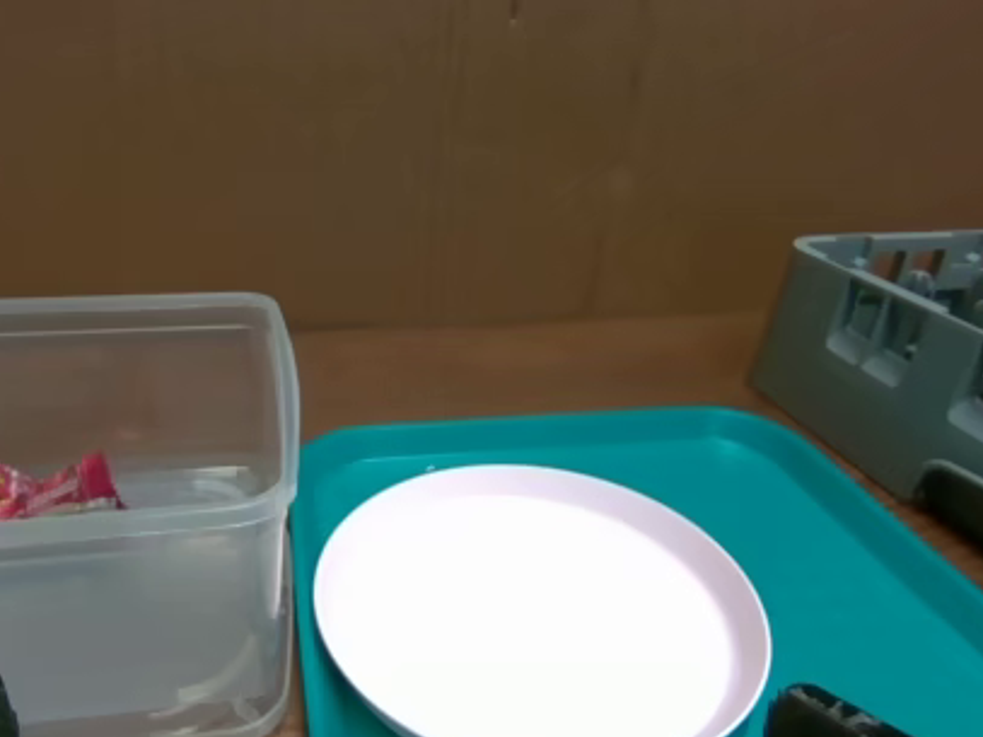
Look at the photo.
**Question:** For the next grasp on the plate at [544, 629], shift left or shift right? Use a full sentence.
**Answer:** The plate is positioned to the gripper's right.

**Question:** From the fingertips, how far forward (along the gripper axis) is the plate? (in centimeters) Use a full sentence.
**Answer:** Looking down the gripper's axis, the fingertips are behind the plate by 19 centimeters.

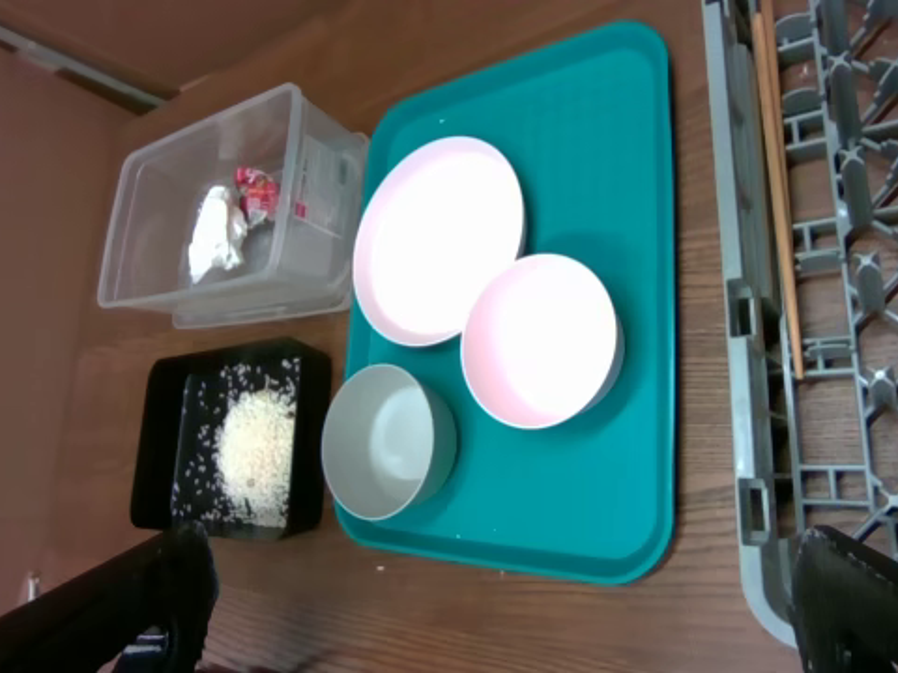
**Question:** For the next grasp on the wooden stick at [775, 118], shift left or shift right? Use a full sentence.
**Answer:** The wooden stick at [775, 118] is positioned to the gripper's right.

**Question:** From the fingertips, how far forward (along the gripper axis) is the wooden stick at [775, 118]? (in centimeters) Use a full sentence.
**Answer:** Looking down the gripper's axis, the fingertips are behind the wooden stick at [775, 118] by 33 centimeters.

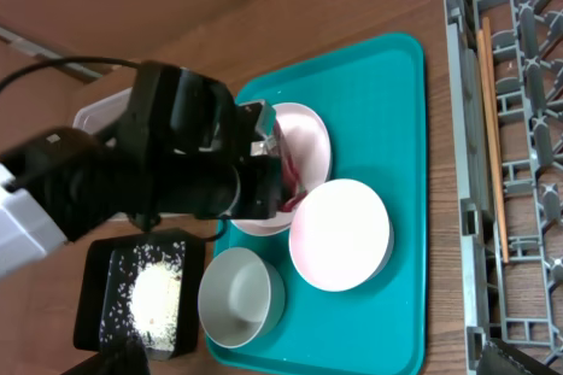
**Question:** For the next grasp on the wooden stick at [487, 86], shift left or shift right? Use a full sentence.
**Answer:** The wooden stick at [487, 86] is positioned to the gripper's right.

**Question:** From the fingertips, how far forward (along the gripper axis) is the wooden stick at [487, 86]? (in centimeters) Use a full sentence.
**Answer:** Looking down the gripper's axis, the fingertips are behind the wooden stick at [487, 86] by 33 centimeters.

